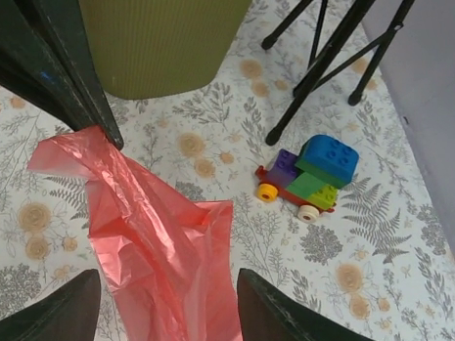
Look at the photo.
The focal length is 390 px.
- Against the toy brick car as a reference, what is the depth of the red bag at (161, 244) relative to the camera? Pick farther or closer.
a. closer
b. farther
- a
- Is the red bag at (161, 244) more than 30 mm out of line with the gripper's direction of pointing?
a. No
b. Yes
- a
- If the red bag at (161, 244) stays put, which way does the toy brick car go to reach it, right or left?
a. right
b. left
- b
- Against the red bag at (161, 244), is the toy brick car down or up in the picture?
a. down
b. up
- b
